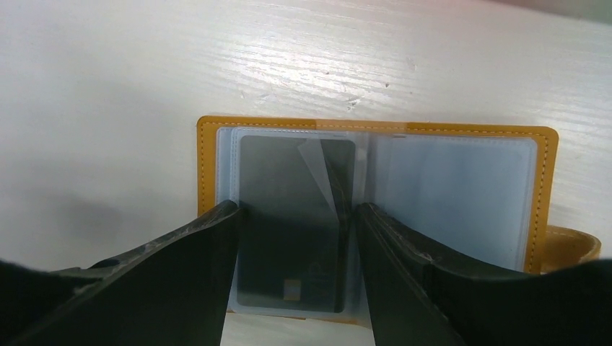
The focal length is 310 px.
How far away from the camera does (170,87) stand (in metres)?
0.160

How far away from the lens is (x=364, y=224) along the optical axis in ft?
0.442

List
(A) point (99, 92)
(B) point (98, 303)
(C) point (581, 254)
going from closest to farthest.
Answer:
(B) point (98, 303), (C) point (581, 254), (A) point (99, 92)

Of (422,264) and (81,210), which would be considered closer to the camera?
(422,264)

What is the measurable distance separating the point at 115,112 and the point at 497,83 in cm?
19.1

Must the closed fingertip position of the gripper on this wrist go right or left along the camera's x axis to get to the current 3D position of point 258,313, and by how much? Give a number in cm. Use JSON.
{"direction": "left", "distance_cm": 2.0}

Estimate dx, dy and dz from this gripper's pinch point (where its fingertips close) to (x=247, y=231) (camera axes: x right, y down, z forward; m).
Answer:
(-0.025, 0.011, 0.003)

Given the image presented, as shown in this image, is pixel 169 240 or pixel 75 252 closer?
pixel 169 240

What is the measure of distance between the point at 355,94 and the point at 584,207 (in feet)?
0.384

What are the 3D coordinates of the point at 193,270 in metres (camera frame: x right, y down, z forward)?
(-0.031, 0.028, 0.088)

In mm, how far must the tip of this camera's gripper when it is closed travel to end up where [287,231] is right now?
12

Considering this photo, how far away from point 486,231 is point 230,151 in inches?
4.96

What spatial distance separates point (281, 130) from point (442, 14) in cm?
9.0

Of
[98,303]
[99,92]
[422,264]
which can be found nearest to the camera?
[98,303]

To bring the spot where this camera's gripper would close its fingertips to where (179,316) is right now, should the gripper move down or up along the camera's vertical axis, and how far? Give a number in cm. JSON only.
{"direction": "down", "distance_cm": 1.9}

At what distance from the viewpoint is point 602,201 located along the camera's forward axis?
0.140 meters

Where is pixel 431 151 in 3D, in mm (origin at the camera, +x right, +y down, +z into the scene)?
(58, -9, 141)

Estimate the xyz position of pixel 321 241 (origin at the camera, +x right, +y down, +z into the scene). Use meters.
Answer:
(0.009, 0.033, 0.149)

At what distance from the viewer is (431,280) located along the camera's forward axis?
0.223ft

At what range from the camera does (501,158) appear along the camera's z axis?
0.451 ft

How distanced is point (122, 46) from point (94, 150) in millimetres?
58

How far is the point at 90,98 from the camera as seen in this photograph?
0.167 m

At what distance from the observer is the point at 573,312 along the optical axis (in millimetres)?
37

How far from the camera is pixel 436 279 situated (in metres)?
0.065

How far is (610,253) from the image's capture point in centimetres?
14.2

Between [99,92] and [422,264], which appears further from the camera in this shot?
[99,92]
